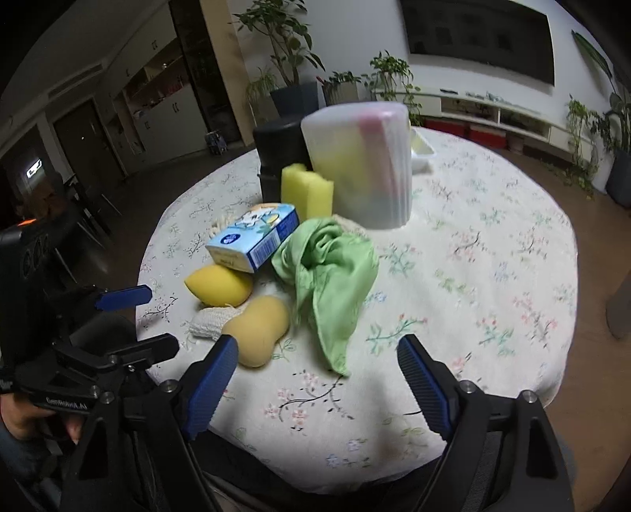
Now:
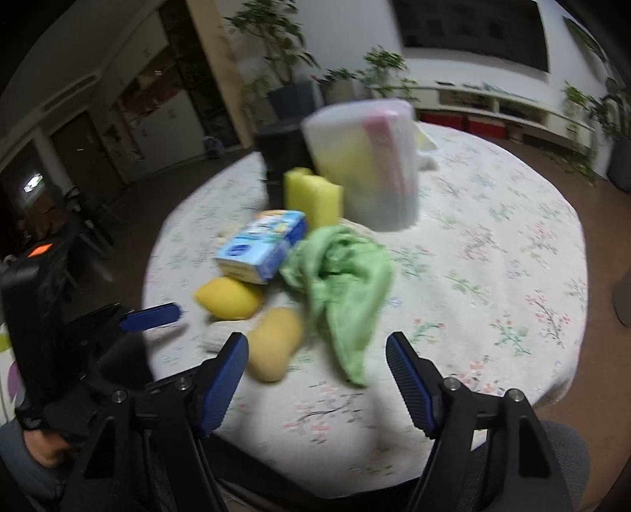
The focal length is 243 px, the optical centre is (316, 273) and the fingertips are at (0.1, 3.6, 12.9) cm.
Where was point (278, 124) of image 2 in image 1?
[277, 122]
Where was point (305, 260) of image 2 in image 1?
[292, 249]
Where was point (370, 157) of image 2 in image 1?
[363, 156]
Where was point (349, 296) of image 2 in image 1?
[333, 285]
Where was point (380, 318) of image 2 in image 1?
[365, 310]
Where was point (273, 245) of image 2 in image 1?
[263, 235]
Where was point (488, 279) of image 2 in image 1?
[474, 279]
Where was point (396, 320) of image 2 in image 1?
[381, 314]
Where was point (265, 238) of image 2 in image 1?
[256, 228]
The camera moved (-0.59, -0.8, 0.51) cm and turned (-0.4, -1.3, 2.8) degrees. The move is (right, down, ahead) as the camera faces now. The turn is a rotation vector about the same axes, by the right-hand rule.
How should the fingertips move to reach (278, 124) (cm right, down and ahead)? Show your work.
Match in image 1: (277, 122)
Lens distortion: too large to triangulate
Estimated depth: about 24.4 cm
Right of the camera: about -4.5 cm
Down from the camera: about -17.6 cm
Offset = (right, down, depth) - fingertips = (-4.5, -17.6, 24.4) - (0.1, 3.6, 12.9) = (-4.6, -21.2, 11.5) cm
Between the fingers? no
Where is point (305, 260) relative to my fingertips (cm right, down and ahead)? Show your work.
Match in image 1: (292, 249)
Lens distortion: small
With the camera's turn undone = (292, 249) rotated by (0.4, 1.3, -2.8) degrees = (296, 248)
Disparity in y = 248 - 260 = -12 px
Pixels from centre = 248 - 273 = -25 px
Depth = (focal length * move down - pixels from centre * move ahead) / disparity = (243 * (-0.8) - (-25) * 0.51) / (-12) = (-194.4 - (-12.75)) / (-12) = -181.65 / (-12) = 15.1 cm
Right of the camera = (x - centre x) * depth / focal length = (305 - 316) * 15.1 / 243 = -0.7 cm
Down from the camera = (y - centre y) * depth / focal length = (260 - 273) * 15.1 / 243 = -0.8 cm
Offset = (right, down, depth) - fingertips = (-0.7, -0.8, 15.1) - (0.1, 3.6, 12.9) = (-0.8, -4.4, 2.2) cm
Between the fingers? no
